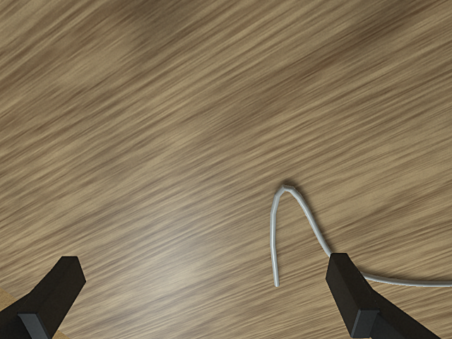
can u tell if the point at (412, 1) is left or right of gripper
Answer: right
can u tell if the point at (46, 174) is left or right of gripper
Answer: left
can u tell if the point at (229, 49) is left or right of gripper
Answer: right
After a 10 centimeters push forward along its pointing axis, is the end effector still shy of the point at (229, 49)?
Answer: no
